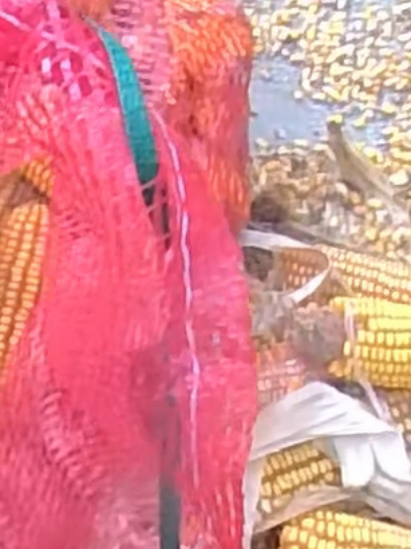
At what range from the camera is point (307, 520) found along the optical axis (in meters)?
0.51

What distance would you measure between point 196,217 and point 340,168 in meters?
0.41

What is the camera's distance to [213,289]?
27.8 centimetres

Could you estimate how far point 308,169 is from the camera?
2.229 ft

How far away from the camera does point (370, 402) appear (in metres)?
0.54

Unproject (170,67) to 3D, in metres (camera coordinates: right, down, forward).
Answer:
(-0.020, -0.118, 0.533)

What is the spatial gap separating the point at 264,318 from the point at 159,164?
29.4 centimetres

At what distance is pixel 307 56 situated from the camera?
2.470 ft

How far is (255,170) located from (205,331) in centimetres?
41.1

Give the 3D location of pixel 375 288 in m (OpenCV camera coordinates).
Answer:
(0.103, 0.008, 0.577)

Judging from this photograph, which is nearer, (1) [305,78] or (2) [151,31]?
(2) [151,31]

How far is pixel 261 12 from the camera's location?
777 mm

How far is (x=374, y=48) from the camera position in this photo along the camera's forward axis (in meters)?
0.76

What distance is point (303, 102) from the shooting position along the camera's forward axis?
0.73 meters

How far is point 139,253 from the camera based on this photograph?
0.27 meters

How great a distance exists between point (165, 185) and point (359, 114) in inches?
18.98

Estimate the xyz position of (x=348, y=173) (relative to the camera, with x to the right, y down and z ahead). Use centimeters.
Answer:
(10.2, -7.2, 67.1)

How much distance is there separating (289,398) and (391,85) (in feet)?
1.09

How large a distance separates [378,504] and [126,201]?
0.31 meters

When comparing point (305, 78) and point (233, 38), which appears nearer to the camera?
point (233, 38)
